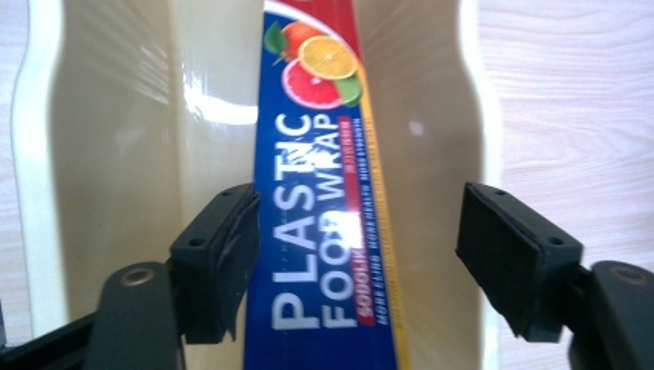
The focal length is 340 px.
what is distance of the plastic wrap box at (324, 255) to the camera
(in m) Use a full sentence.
The depth of the plastic wrap box at (324, 255) is 0.125 m.
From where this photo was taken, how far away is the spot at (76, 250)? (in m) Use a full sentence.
The distance between the lens and the spot at (76, 250) is 0.111 m.
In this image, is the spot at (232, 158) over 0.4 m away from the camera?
no
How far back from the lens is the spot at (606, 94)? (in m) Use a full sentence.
Looking through the camera, the spot at (606, 94) is about 0.342 m away.
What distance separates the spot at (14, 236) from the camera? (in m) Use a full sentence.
In this image, the depth of the spot at (14, 236) is roughly 0.232 m.
